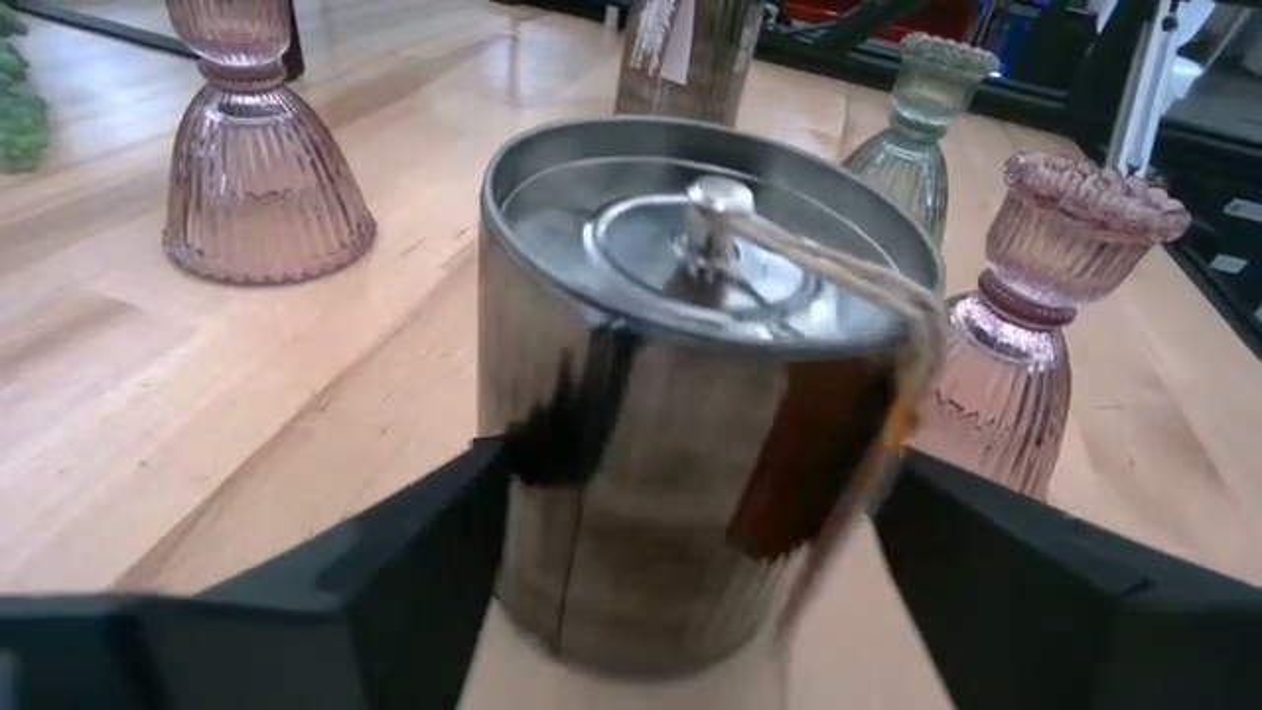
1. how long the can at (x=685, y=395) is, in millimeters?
My estimate is 113 mm.
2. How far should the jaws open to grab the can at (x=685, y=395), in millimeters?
Around 66 mm, I'd say.
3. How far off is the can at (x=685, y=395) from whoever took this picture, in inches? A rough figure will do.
Its depth is about 3 in.
